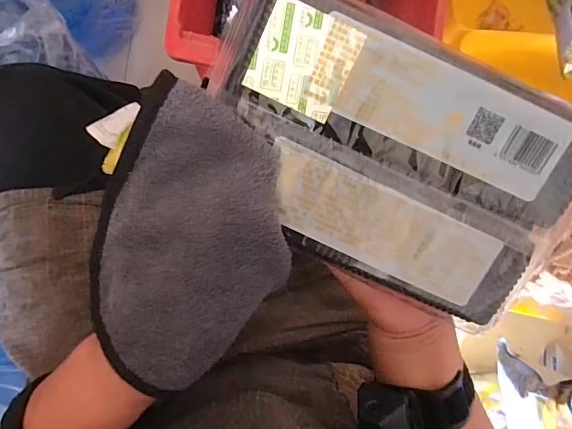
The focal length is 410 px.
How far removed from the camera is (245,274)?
21.9cm

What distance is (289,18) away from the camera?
19.4cm

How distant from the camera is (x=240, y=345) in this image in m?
0.361

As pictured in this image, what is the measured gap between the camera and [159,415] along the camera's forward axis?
0.999 feet

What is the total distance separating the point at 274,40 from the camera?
197 millimetres

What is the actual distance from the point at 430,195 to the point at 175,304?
14.3 centimetres

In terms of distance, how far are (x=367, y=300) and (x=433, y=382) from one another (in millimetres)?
82

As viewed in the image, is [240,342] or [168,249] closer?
[168,249]

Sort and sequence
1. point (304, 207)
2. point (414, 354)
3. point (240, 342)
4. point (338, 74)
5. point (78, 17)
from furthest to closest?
point (78, 17), point (240, 342), point (414, 354), point (304, 207), point (338, 74)

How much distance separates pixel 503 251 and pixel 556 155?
0.054m

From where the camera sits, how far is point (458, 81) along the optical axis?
0.640 ft

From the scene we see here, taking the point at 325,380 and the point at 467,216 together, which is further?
the point at 325,380

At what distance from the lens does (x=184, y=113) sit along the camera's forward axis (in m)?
0.191

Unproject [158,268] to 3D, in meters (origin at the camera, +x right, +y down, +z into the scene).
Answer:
(-0.066, 0.028, 0.209)

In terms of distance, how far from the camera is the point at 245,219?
0.198m

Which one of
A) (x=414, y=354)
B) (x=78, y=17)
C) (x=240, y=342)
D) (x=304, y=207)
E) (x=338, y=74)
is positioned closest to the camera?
(x=338, y=74)

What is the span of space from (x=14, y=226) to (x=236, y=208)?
1.018ft

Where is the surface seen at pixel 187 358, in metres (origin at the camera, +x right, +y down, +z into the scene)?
(-0.055, 0.080, 0.226)

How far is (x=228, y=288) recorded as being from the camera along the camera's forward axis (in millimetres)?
218

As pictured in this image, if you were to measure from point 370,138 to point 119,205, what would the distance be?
0.136 metres

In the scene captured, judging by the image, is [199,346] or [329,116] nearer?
[329,116]

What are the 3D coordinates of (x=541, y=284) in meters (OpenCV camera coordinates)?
(0.300, 0.083, 0.489)
